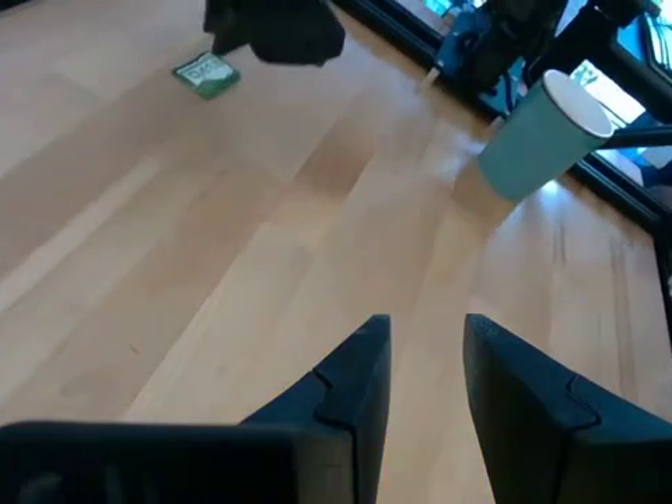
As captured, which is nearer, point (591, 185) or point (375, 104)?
point (375, 104)

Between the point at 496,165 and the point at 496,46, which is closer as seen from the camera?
the point at 496,165

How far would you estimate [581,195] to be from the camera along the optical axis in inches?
24.04

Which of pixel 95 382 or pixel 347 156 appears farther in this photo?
pixel 347 156

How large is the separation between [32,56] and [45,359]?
230 millimetres

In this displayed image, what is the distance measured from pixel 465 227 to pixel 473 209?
36 mm

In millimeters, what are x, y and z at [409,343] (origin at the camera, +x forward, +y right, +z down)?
(349, 58, 71)

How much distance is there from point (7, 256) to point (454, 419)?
303 millimetres

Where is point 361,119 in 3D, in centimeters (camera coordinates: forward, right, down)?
(47.8, 2.8, -13.9)

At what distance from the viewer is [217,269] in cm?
31.5

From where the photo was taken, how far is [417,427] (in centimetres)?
31.3

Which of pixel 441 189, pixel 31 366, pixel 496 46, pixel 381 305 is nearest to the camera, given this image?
pixel 31 366

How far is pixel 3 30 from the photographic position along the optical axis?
345mm

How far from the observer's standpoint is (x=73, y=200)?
298 mm

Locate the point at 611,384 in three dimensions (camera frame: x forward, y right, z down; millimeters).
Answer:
(426, 273, 131)

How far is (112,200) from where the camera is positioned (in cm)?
31.0

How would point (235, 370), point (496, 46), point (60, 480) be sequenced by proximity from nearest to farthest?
point (60, 480) → point (235, 370) → point (496, 46)

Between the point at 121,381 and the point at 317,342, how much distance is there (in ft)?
0.40

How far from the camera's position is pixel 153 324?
0.28m

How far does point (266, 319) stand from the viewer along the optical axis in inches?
12.19

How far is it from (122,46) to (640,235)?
680 millimetres

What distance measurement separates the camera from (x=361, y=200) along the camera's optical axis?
412mm

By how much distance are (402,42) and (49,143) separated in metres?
0.44
